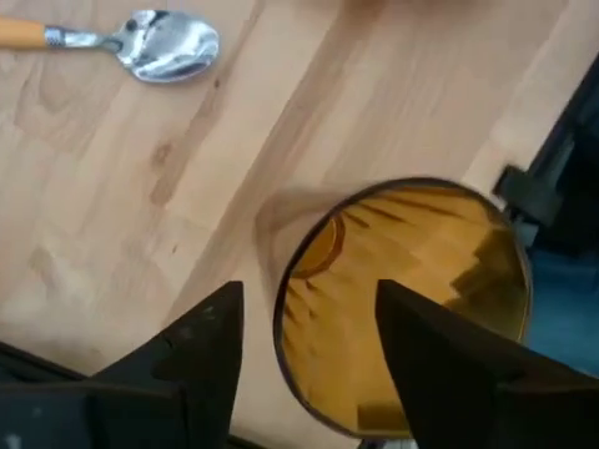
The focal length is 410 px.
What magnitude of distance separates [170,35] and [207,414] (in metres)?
0.23

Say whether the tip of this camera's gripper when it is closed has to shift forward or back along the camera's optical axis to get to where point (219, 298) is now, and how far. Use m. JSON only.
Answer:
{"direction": "back", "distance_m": 0.021}

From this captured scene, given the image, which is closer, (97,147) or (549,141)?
(97,147)

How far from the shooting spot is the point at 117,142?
0.818 ft

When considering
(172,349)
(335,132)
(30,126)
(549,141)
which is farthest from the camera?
(549,141)

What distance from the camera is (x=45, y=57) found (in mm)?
230

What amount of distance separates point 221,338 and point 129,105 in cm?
21.8

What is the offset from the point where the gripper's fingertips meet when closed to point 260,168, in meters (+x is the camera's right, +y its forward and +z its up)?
(-0.030, 0.168, 0.058)

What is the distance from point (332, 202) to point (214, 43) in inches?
5.21

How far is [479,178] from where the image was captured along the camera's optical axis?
12.87 inches

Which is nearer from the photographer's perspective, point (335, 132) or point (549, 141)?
point (335, 132)

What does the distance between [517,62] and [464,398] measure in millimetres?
322

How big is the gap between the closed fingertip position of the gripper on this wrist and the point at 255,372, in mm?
219

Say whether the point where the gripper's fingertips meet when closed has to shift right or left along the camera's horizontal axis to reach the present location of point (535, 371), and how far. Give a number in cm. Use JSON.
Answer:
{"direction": "right", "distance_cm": 3.2}

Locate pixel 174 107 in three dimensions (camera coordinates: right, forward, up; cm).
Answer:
(-8.1, 25.5, 7.5)

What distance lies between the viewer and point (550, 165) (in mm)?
342

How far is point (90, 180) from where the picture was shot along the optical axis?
0.25 m

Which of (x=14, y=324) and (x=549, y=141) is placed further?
(x=549, y=141)

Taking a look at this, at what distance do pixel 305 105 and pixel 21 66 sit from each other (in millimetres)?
176

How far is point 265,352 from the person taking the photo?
305mm

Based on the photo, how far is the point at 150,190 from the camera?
0.26 metres

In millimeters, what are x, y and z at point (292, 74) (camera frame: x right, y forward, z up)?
(-5, 272, 101)

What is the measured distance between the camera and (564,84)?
33.1 cm

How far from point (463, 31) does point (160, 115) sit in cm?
22.3

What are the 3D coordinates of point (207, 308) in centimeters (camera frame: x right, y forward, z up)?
(-1.9, 8.2, -1.7)

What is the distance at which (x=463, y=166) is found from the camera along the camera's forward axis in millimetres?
321

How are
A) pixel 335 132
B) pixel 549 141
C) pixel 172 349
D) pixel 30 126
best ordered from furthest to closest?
pixel 549 141 > pixel 335 132 > pixel 30 126 > pixel 172 349
